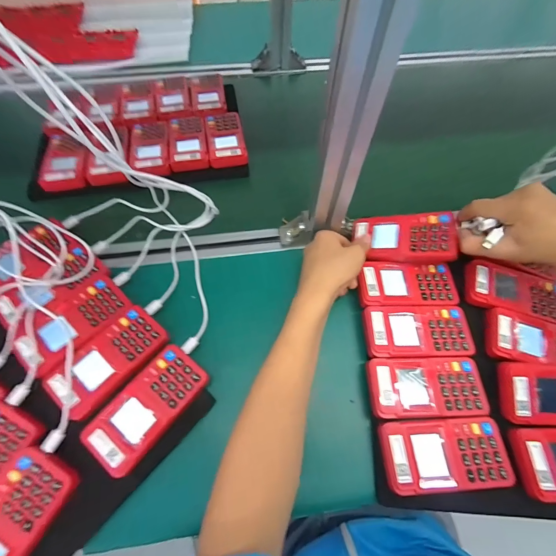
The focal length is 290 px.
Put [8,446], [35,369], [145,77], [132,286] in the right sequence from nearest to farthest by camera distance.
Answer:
[8,446] → [35,369] → [132,286] → [145,77]

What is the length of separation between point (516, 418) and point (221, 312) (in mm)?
339

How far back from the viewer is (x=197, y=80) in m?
0.546

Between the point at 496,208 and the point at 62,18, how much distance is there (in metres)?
0.885

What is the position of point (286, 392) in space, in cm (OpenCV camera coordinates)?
(0.9, 10.9, 28.0)

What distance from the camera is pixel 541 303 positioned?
36.1 cm

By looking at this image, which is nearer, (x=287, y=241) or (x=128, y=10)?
(x=287, y=241)

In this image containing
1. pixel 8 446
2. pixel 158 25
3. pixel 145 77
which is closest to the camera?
pixel 8 446

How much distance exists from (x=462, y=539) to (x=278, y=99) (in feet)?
3.296

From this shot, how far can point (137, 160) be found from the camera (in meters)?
0.449

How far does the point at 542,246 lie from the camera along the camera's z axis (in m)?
0.303

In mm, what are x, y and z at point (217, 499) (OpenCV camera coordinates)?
(-50, 182, 241)

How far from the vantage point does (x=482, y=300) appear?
1.178 feet

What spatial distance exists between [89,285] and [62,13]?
0.671 metres

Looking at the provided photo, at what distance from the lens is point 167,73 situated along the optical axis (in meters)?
0.560

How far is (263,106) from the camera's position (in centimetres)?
64.1

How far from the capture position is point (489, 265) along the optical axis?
378mm

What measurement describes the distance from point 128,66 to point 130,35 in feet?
0.384

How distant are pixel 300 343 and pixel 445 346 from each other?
0.579 ft

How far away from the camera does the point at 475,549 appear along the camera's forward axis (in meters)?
0.583

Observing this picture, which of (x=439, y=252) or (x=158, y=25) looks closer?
(x=439, y=252)

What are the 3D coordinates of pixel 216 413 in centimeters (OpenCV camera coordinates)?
(-6.9, 15.2, 33.0)

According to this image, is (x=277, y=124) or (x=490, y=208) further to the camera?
(x=277, y=124)
